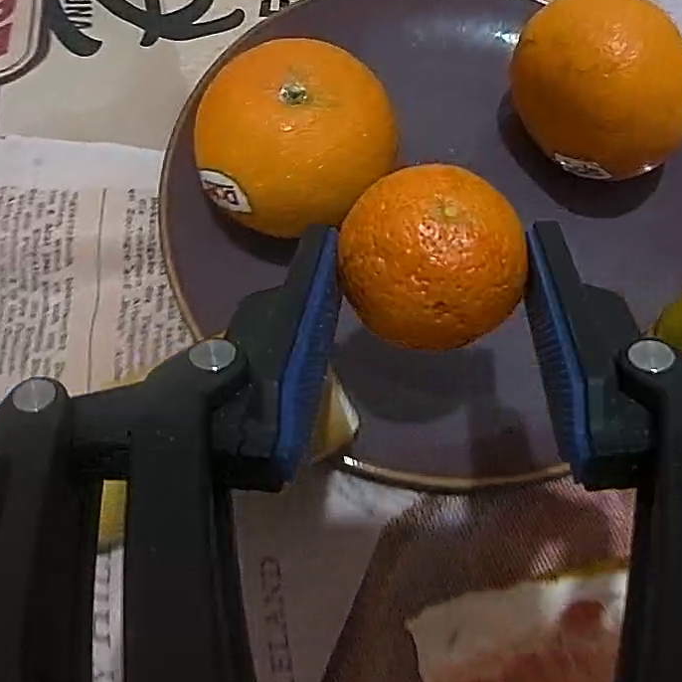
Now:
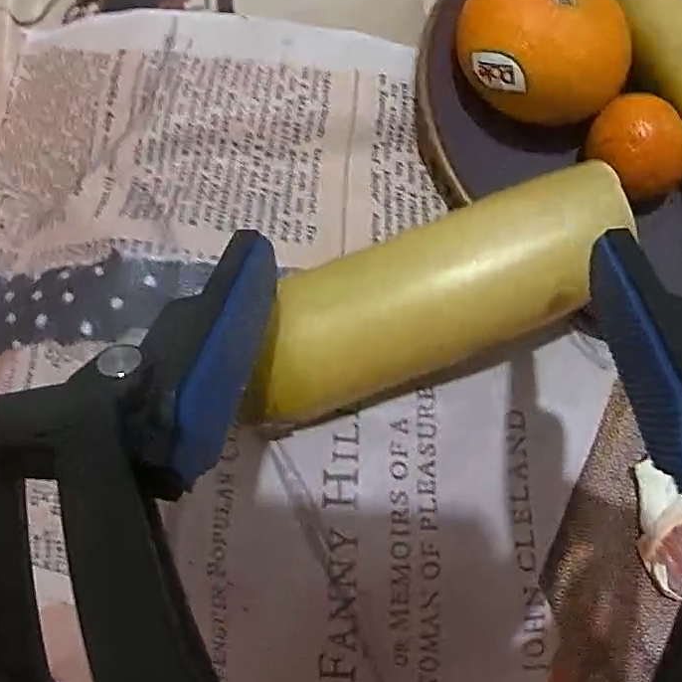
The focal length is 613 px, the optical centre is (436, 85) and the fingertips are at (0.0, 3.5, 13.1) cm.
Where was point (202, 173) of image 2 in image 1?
out of view
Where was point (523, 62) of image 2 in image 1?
[242, 181]
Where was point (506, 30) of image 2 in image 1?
[224, 145]
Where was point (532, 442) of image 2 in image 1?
[290, 590]
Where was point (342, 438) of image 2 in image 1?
[97, 577]
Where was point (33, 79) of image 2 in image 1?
out of view
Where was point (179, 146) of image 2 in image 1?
out of view
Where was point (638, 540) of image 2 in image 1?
out of view
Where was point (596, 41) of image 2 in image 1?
[334, 140]
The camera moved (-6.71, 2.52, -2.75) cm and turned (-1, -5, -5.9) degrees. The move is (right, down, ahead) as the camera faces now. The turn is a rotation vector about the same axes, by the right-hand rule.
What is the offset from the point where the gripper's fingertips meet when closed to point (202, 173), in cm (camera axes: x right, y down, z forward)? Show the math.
Same point in image 1: out of view, so can't triangulate
Estimated depth ≈ 17.8 cm
Right of the camera ≈ -7.2 cm
Down from the camera ≈ 2.7 cm
From the fingertips = (right, down, depth) - fingertips = (-7.2, 2.7, 17.8) - (0.0, 3.5, 13.1) = (-7.2, -0.8, 4.7) cm
Is that point where the fingertips would close? no
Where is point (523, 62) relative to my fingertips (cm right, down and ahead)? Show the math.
Same point in image 1: (242, 181)
Lens distortion: small
Without the rotation = (242, 181) rotated by (1, 5, 5.9) degrees = (292, 151)
Parallax in x = 292 - 523 = -231 px
Pixels from centre = 292 - 436 = -144 px
Depth = (focal length · move right - pixels from centre · move ahead) / parallax = (613 · (-6.71) - (-144) · (-2.75)) / (-231) = (-4113.23 - 396) / (-231) = -4509.23 / (-231) = 19.5 cm
Right of the camera = (x - centre x) · depth / focal length = (523 - 436) · 19.5 / 613 = 2.8 cm
Down from the camera = (y - centre y) · depth / focal length = (62 - 85) · 19.5 / 613 = -0.7 cm
From the fingertips = (right, down, depth) - fingertips = (2.8, -0.7, 19.5) - (0.0, 3.5, 13.1) = (2.8, -4.2, 6.4) cm
Is that point where the fingertips would close? no
